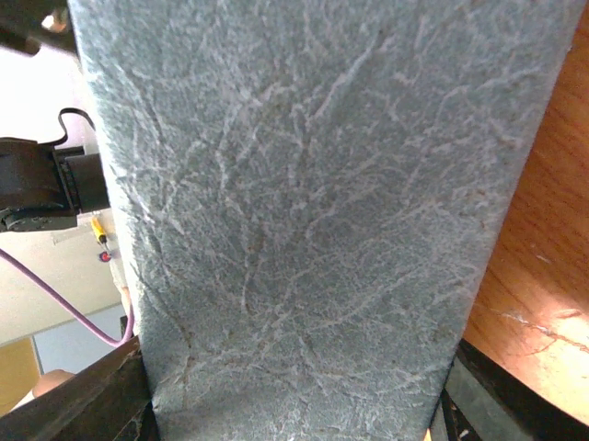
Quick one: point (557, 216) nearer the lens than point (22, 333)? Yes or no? Yes
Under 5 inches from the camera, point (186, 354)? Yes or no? Yes
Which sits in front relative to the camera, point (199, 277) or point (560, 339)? Point (199, 277) is closer to the camera.
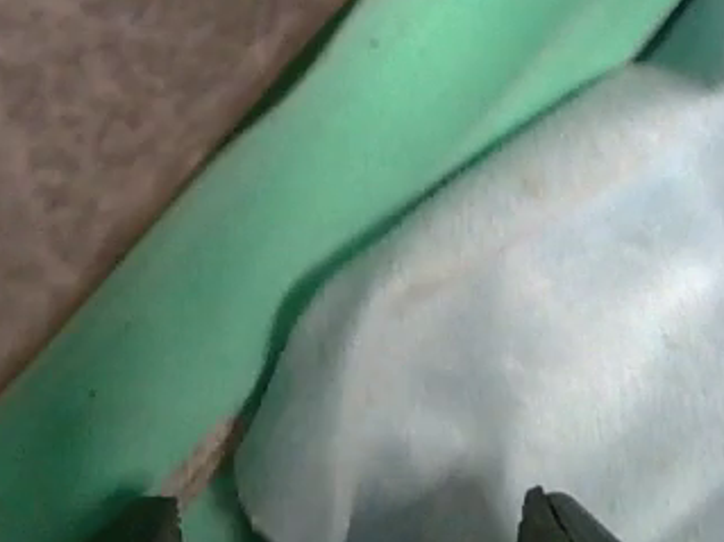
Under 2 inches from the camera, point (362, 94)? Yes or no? No
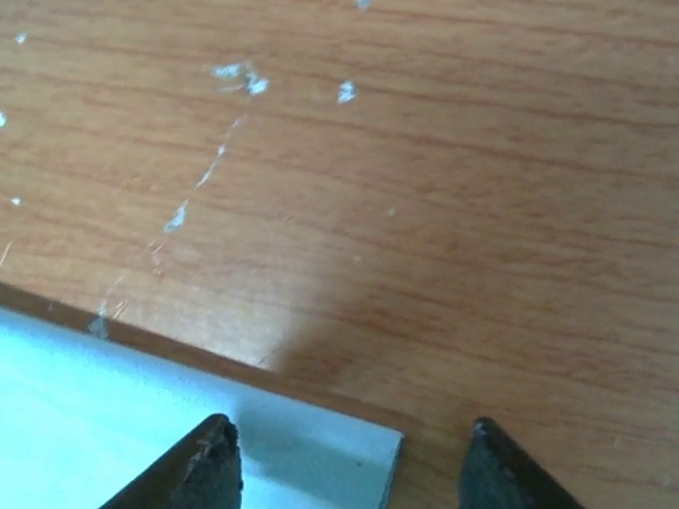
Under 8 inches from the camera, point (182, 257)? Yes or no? Yes
